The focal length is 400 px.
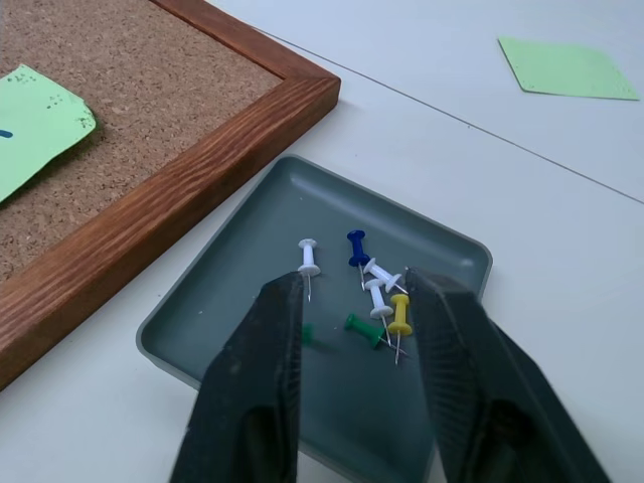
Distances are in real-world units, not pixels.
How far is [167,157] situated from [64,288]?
2.35 inches

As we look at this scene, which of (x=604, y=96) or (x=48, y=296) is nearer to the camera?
(x=48, y=296)

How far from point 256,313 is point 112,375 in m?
0.07

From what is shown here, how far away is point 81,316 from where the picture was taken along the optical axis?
0.12 metres

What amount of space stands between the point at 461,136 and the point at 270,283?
161 millimetres

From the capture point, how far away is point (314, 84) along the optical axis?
18.1cm

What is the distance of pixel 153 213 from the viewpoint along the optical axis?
13.2cm

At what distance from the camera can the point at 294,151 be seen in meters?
0.18

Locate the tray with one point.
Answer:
(243, 292)

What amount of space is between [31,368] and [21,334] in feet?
0.05

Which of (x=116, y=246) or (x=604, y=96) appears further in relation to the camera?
(x=604, y=96)

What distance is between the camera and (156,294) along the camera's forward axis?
0.437ft

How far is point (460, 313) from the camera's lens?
0.07 m

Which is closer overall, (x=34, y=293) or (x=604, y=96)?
(x=34, y=293)

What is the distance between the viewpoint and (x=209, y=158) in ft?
0.49

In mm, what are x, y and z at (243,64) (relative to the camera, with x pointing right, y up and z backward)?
(-35, 83, -183)

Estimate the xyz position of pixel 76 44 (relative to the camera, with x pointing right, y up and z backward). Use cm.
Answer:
(-10.7, 8.9, -17.4)

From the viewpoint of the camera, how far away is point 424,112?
211 mm
